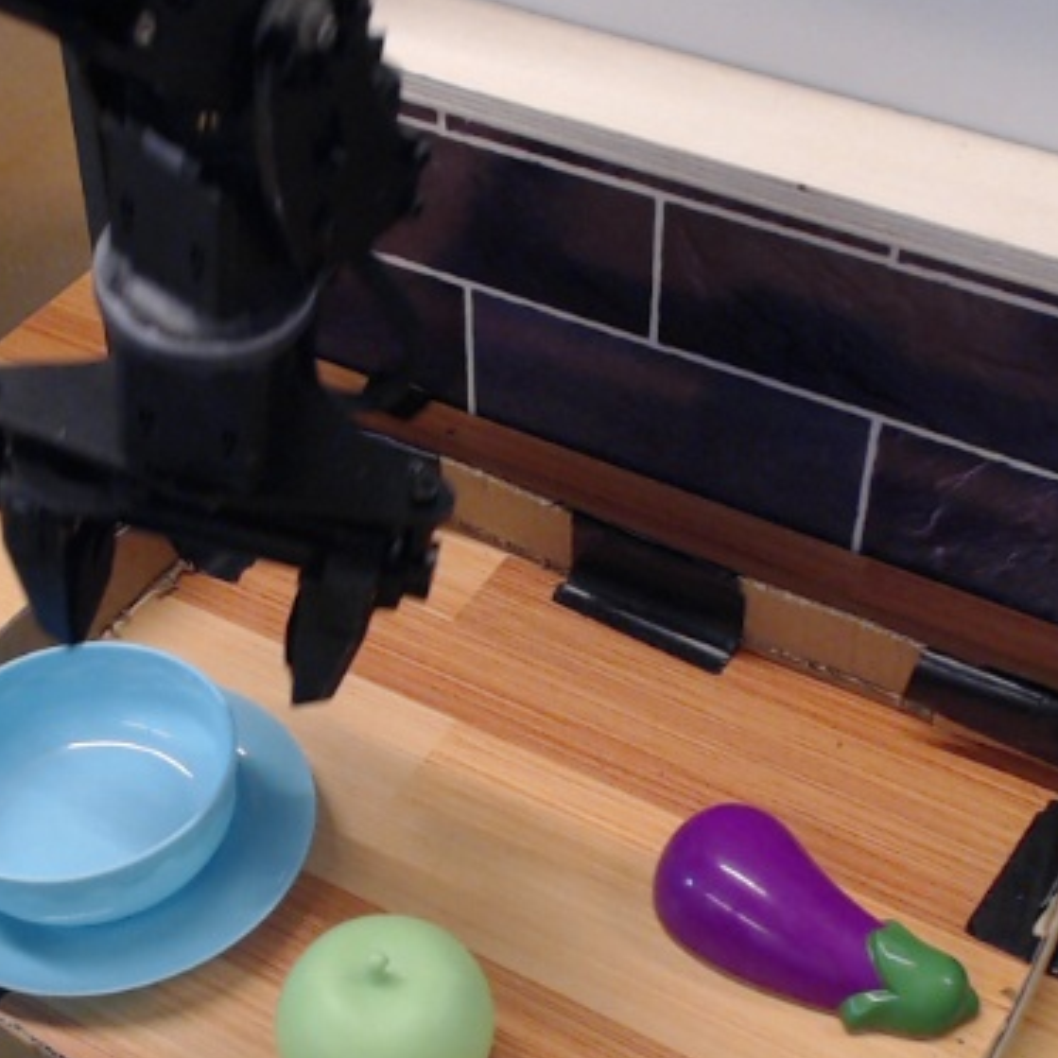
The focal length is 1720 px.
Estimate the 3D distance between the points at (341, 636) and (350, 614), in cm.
0.9
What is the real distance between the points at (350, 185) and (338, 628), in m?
0.10
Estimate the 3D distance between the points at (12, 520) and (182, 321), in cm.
7.5
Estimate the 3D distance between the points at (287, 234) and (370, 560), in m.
0.09
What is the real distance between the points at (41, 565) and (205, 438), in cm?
5.9
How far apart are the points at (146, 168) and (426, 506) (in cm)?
9.1
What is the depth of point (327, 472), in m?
0.34
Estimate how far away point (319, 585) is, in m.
0.35
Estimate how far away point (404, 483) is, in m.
0.34
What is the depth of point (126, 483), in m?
0.36
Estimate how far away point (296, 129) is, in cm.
26.1
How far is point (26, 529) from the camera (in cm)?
35.3
